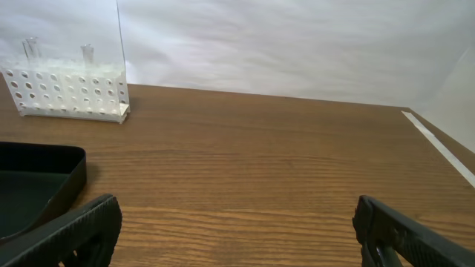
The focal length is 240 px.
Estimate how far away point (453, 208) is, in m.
0.363
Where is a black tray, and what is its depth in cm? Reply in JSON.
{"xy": [41, 167], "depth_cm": 31.9}
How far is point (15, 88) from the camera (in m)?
0.404
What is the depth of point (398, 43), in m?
0.578
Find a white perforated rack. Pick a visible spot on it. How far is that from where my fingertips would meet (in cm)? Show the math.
Where the fingertips would meet: at (238, 207), depth: about 9.8 cm
White perforated rack: at (58, 89), depth: about 40.9 cm
Forward = object depth - fingertip depth = 40.9 - 9.8 = 31.1 cm
Right of the fingertips: about -30.6 cm
Down from the fingertips: about -10.8 cm
Straight-line distance = sqrt(forward^2 + right^2 + down^2) = sqrt(31.1^2 + (-30.6)^2 + (-10.8)^2) = 44.9 cm
